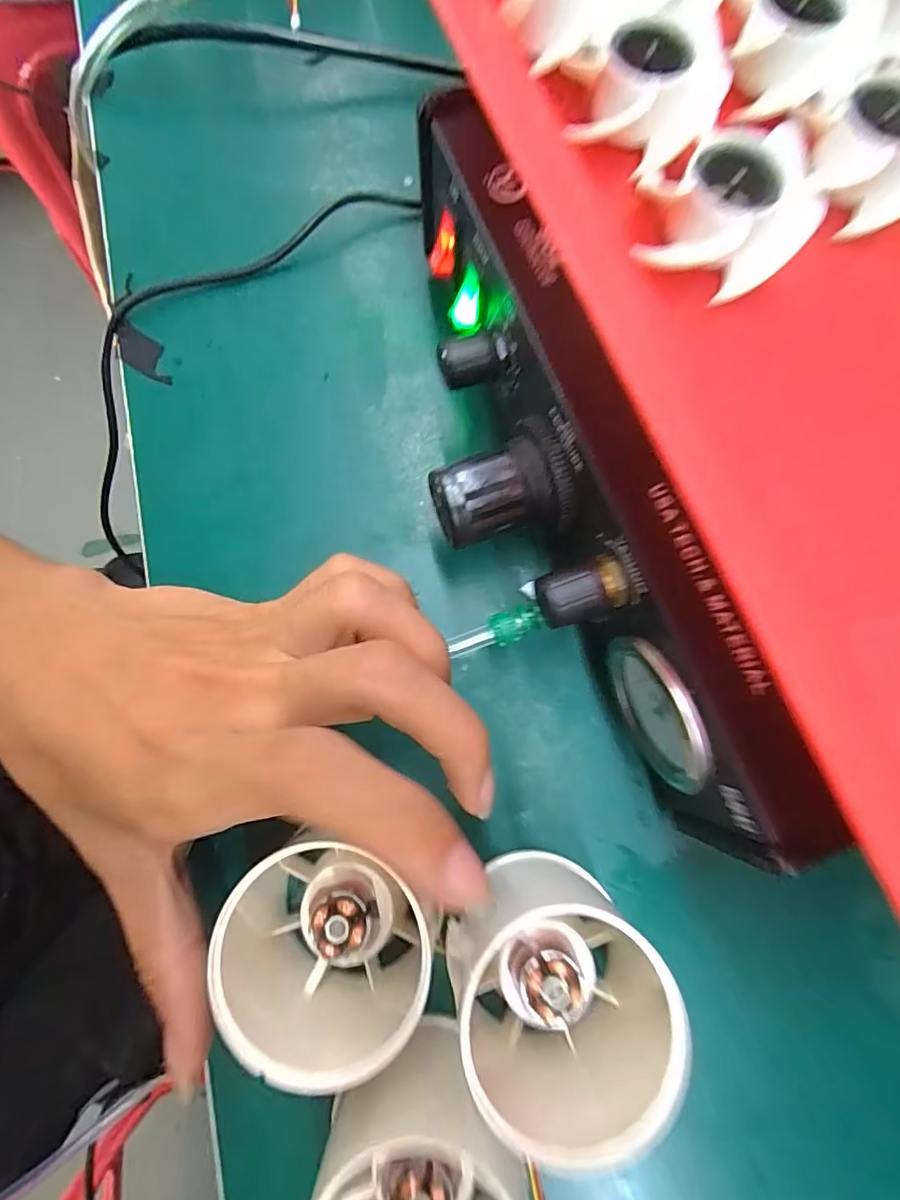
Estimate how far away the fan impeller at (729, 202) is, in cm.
14.0
